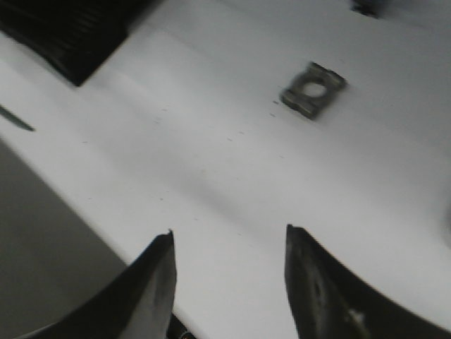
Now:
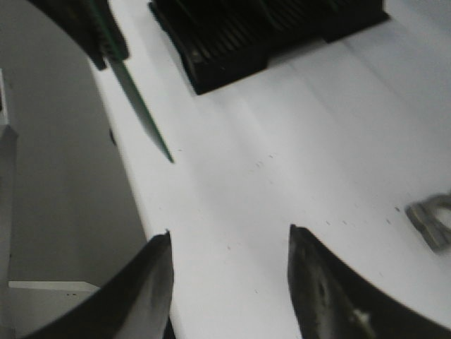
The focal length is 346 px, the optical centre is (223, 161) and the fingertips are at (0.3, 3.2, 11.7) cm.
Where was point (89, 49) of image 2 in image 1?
out of view
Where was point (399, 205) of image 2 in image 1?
[276, 98]
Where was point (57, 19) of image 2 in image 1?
out of view
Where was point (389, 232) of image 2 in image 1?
[276, 122]
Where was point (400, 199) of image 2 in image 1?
[275, 92]
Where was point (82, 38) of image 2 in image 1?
out of view
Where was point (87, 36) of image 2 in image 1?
out of view
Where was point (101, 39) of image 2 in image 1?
out of view
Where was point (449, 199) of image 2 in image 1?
[309, 74]
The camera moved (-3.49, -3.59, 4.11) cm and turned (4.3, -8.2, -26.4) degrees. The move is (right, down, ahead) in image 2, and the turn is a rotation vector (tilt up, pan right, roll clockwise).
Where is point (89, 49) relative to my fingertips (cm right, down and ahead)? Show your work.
Match in image 1: out of view, so can't triangulate
Estimated depth: about 14.6 cm
Right of the camera = (x - centre x) * depth / focal length = (89 - 223) * 14.6 / 346 = -5.7 cm
Down from the camera = (y - centre y) * depth / focal length = (49 - 161) * 14.6 / 346 = -4.7 cm
Offset = (right, down, depth) - fingertips = (-5.7, -4.7, 14.6) - (0.3, 3.2, 11.7) = (-6.0, -7.9, 2.9) cm
Between the fingers? no
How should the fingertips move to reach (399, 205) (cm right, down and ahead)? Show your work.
Match in image 1: (276, 98)
Lens distortion: small
With the camera's turn undone = (276, 98) rotated by (-4.3, 8.2, 26.4) degrees = (343, 164)
Shift in x = 343 - 399 = -56 px
Pixels from centre = 343 - 223 = 120 px
Depth = (focal length * move right - pixels from centre * move ahead) / shift = (346 * (-3.49) - 120 * 4.11) / (-56) = (-1207.54 - 493.2) / (-56) = -1700.74 / (-56) = 30.4 cm
Right of the camera: about 15.3 cm
Down from the camera: about 3.9 cm
Offset = (right, down, depth) - fingertips = (15.3, 3.9, 30.4) - (0.3, 3.2, 11.7) = (15.0, 0.7, 18.7) cm
Between the fingers? no
